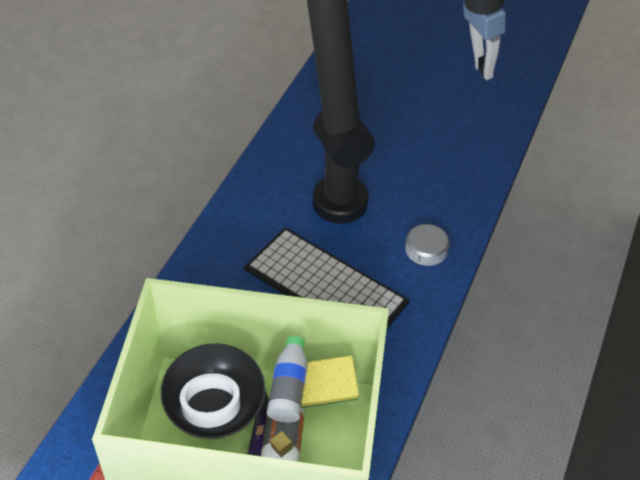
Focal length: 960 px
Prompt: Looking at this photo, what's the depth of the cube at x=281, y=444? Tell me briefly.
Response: Measured from the camera, the cube at x=281, y=444 is 1.44m away.

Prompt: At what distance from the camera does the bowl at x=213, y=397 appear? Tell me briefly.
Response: The bowl at x=213, y=397 appears at a camera distance of 1.53m.

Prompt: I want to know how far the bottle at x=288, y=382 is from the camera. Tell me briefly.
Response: The scene depth at the bottle at x=288, y=382 is 1.47m.

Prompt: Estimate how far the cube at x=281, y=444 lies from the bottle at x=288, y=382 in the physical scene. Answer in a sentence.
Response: The distance separating the bottle at x=288, y=382 and the cube at x=281, y=444 is roughly 0.09m.

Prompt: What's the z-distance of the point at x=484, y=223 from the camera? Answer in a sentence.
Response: The distance between the lens and the point at x=484, y=223 is 1.97m.

